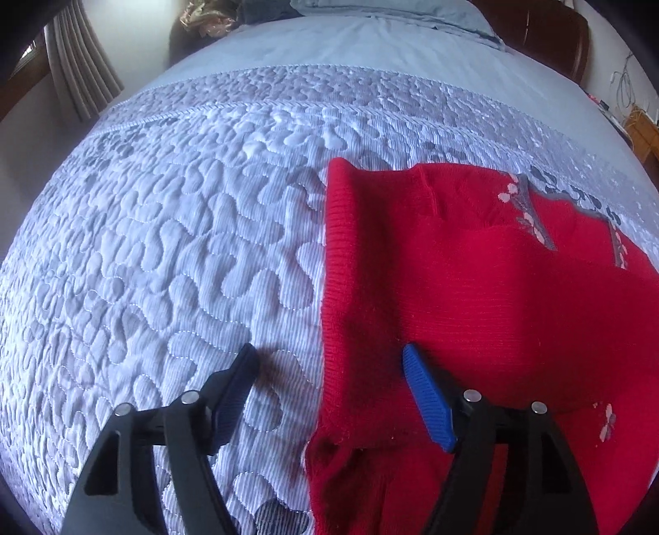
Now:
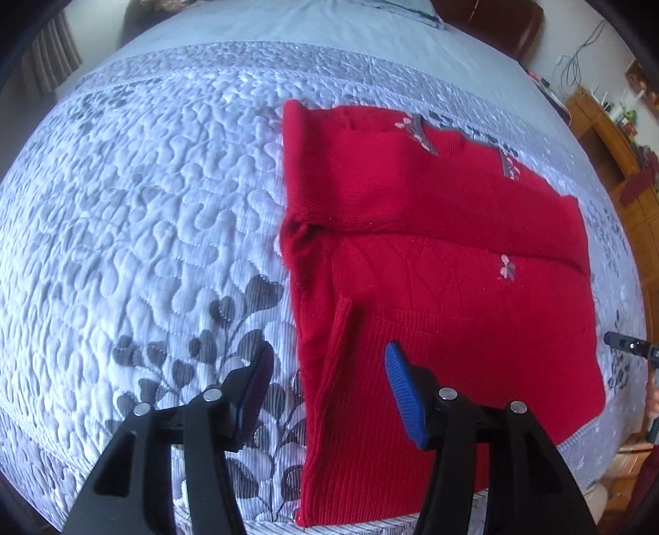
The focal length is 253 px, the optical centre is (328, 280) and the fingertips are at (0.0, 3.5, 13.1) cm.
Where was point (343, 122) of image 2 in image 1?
[426, 197]
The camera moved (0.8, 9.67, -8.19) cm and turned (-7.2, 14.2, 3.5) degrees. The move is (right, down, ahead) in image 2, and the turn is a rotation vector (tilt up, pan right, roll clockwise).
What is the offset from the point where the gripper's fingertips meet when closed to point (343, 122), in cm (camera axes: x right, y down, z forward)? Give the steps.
Same point in image 1: (426, 197)
Lens distortion: too large to triangulate
Estimated depth: about 23.9 cm
Right of the camera: about 1.6 cm
Down from the camera: about -17.4 cm
Offset = (right, down, depth) - fingertips = (1.6, -17.4, 23.9) - (0.0, 3.5, 13.1) = (1.6, -20.9, 10.8) cm
Between the fingers? no
